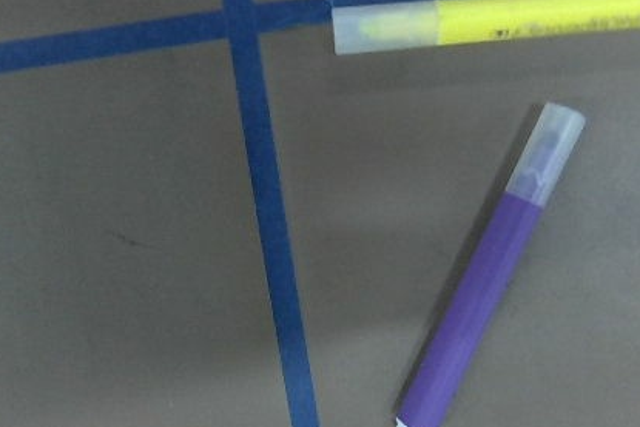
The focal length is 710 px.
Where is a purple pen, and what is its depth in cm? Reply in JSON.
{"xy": [555, 131], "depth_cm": 23.0}
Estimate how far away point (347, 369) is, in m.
0.24
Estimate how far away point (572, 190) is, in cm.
23.7
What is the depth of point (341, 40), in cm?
21.8
